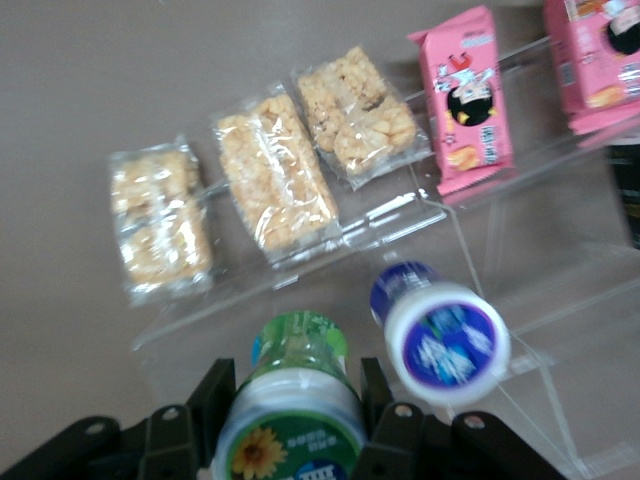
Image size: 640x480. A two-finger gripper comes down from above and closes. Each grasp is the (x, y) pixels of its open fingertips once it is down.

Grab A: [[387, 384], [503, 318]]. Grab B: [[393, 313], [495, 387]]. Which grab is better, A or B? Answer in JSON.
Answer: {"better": "A", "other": "finger_hits_object"}

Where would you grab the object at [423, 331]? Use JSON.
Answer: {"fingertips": [[378, 372], [488, 283]]}

